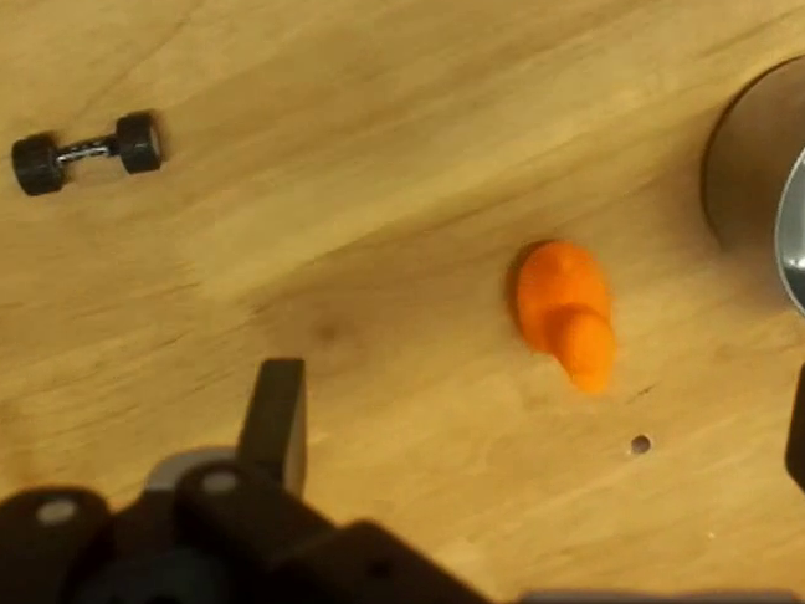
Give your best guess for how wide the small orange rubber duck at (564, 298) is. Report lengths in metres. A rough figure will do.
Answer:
0.04
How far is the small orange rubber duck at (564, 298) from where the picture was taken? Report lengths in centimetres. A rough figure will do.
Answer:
34
